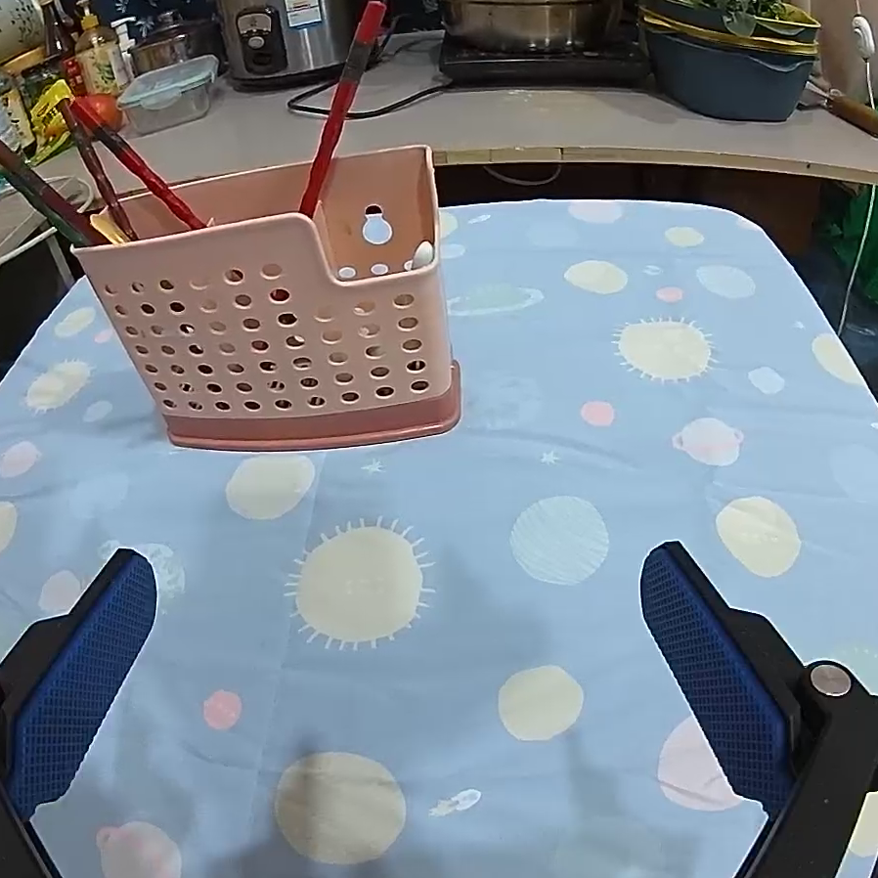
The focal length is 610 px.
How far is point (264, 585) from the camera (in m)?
0.28
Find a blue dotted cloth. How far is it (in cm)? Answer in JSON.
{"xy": [398, 751], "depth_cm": 21.6}
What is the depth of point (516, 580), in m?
0.27
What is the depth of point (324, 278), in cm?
27.1
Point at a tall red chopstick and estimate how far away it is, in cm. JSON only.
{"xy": [372, 19], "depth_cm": 23.0}
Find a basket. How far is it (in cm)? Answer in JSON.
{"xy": [274, 328], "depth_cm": 29.2}
